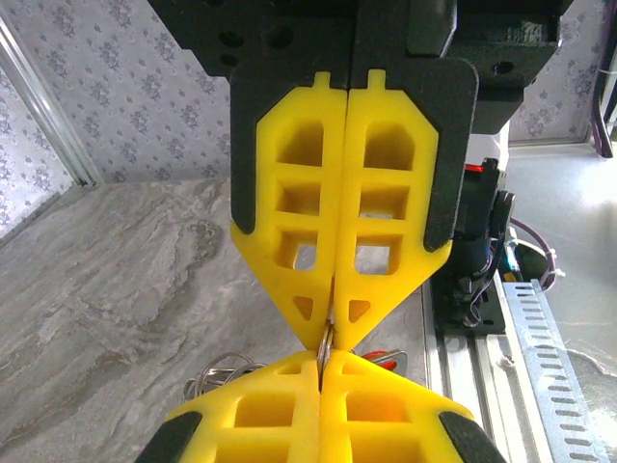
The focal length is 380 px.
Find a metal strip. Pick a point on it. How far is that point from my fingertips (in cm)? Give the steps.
Where the fingertips would meet: at (318, 374), depth ~ 9.3 cm
Metal strip: at (573, 439), depth ~ 30.1 cm
Forward = object depth - fingertip depth = 30.1 - 9.3 = 20.8 cm
Right of the fingertips ~ 20.8 cm
Down from the fingertips ~ 13.1 cm
Total distance = sqrt(forward**2 + right**2 + down**2) = sqrt(20.8**2 + 20.8**2 + 13.1**2) = 32.2 cm
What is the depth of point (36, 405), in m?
0.400
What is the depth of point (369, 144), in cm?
8.6
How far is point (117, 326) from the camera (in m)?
0.472
